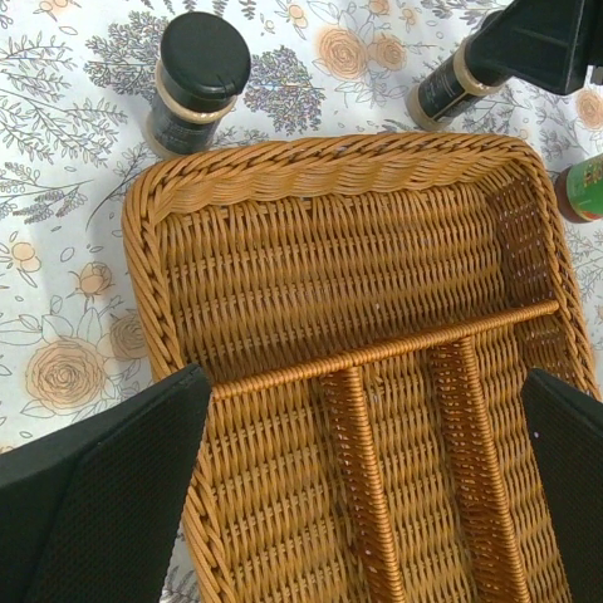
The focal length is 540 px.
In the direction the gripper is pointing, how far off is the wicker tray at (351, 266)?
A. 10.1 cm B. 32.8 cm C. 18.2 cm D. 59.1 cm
C

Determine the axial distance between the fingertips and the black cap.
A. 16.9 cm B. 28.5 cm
A

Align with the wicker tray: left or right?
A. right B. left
B

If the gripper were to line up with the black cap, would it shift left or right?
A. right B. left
B

